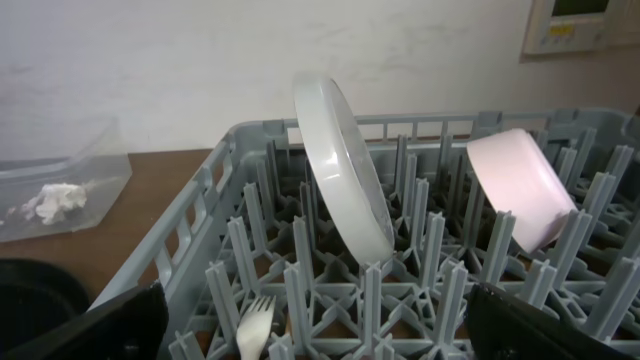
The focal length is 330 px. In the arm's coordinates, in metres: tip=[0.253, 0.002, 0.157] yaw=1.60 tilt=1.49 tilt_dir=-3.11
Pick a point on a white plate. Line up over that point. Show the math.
White plate: at (340, 164)
Going straight down, the gripper lands: below the image
Offset right in the image ≈ 0.014 m
Offset up in the image ≈ 0.125 m
Image right, in the arm's axes = (cos(yaw), sin(yaw)) = (cos(1.60), sin(1.60)) = (-0.029, 1.000)
Image up, in the arm's axes = (-sin(yaw), cos(yaw)) = (-1.000, -0.029)
Move = offset right × image right + offset up × image up = 0.014 × (-0.029, 1.000) + 0.125 × (-1.000, -0.029) = (-0.125, 0.010) m
New position = tip + move = (0.253, 0.002) + (-0.125, 0.010) = (0.128, 0.012) m
Length of the move = √((-0.125)² + 0.010²) = 0.125 m
Lined up already (within 0.02 m)? 0.125 ≥ 0.02, so no
